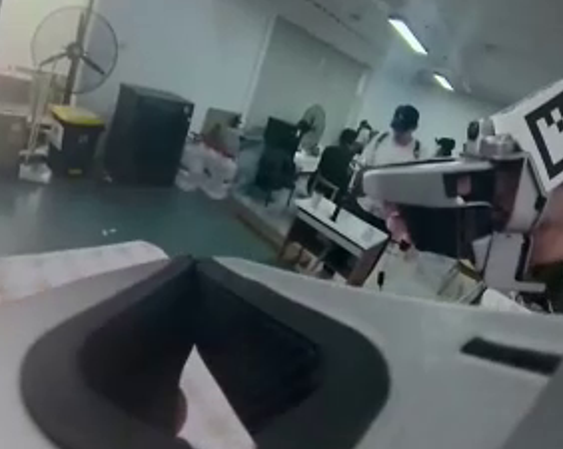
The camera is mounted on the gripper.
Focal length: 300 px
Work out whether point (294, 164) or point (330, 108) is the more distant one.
point (330, 108)
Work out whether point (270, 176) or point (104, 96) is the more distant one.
point (270, 176)
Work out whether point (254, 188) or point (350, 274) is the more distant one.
point (254, 188)
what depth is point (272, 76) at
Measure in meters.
4.19
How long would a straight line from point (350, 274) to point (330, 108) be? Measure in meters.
4.16
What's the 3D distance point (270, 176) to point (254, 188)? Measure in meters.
0.28
